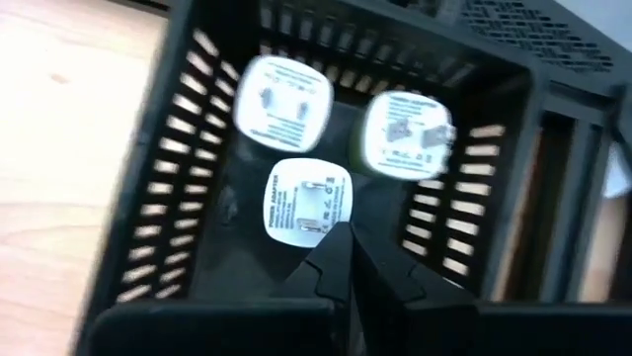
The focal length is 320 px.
The range from the camera to the spot at pixel (602,292) is 6 inches.
The range from the camera to the spot at pixel (447,195) is 5 inches.
The range from the camera to the spot at pixel (555,109) is 5 inches.
The range from the camera to the spot at pixel (321,228) is 4 inches.
The range from the camera to the spot at pixel (1,325) is 5 inches.
